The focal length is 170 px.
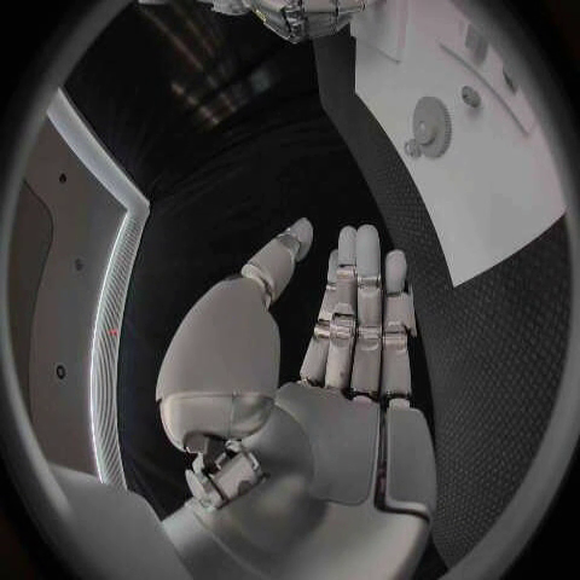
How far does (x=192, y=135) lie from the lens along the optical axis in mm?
1093

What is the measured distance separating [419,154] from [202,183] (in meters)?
1.529

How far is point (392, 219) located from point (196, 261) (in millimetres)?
1075

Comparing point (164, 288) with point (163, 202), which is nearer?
point (164, 288)

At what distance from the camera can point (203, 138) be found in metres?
1.159

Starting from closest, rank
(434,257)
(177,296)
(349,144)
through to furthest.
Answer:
1. (434,257)
2. (349,144)
3. (177,296)

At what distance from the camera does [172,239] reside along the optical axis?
109.2 centimetres

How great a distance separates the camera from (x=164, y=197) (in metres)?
1.315

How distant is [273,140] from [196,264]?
972mm

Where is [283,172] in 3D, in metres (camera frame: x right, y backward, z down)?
(-0.062, -1.004, -0.639)

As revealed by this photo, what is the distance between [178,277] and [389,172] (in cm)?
121.6

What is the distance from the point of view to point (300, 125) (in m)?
1.114

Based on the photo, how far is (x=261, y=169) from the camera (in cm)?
105.4

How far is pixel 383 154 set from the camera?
0.820 feet

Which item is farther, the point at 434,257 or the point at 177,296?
the point at 177,296

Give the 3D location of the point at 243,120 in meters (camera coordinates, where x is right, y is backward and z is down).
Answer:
(-0.453, -1.172, -1.260)

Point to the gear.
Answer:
[430,125]

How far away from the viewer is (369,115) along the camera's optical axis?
242 mm
